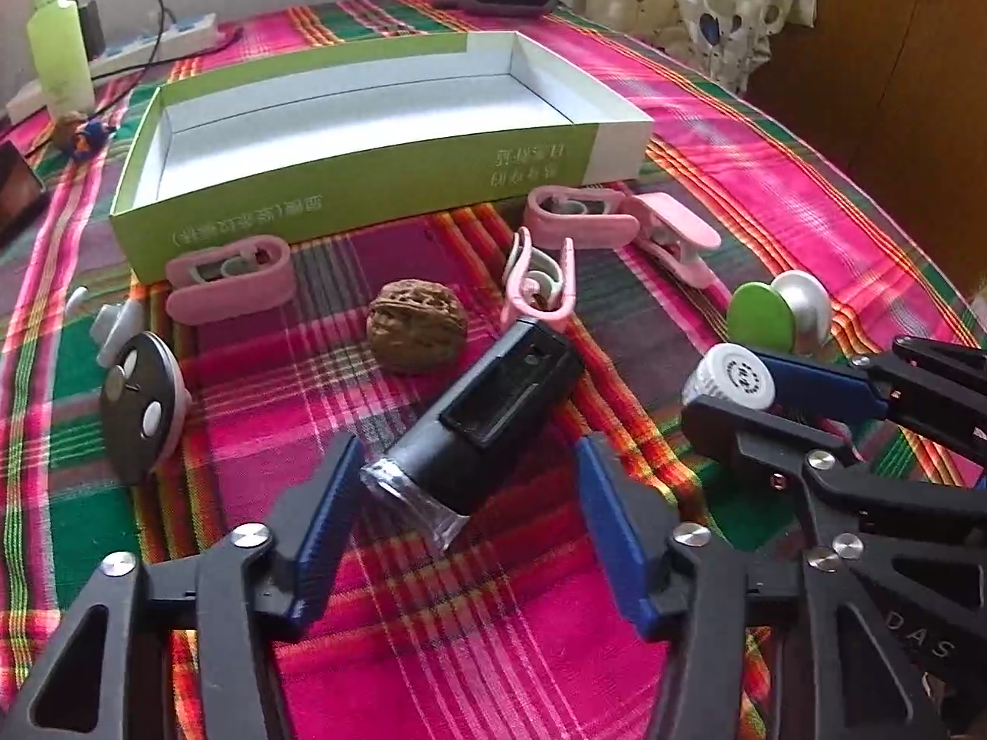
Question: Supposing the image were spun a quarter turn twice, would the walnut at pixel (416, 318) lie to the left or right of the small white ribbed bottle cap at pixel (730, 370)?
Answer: right

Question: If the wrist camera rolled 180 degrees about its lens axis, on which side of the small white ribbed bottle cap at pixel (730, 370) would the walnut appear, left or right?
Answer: right

